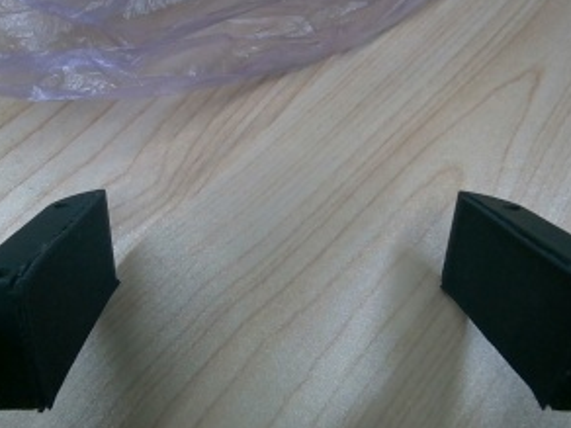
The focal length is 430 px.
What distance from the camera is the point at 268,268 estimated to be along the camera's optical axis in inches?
4.04

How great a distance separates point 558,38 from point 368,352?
12.3 centimetres

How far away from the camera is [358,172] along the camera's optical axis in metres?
0.116

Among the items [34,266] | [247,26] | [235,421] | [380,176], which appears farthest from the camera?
[247,26]

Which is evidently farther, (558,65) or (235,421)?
(558,65)

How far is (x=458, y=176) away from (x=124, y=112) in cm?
9.5

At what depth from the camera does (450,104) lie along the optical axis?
0.130 meters

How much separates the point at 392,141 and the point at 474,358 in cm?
5.9

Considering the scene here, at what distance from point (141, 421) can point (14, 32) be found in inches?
4.96

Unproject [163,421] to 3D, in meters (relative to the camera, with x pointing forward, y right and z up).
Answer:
(0.086, -0.025, -0.043)

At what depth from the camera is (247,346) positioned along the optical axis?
9.4cm

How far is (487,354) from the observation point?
9.8 cm

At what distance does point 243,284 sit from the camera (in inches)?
3.94

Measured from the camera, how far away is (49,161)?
0.361 feet

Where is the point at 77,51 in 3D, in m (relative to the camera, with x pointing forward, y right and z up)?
(0.128, -0.066, 0.051)

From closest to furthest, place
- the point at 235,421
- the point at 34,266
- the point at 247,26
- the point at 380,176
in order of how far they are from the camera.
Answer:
the point at 34,266, the point at 235,421, the point at 380,176, the point at 247,26

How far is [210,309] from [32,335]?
0.043 meters

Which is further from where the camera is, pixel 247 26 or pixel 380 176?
pixel 247 26

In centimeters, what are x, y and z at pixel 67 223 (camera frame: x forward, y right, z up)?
(7.1, -3.8, -0.2)

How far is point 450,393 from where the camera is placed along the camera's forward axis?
0.309 ft

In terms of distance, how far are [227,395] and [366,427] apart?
29mm

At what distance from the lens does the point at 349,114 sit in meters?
0.125
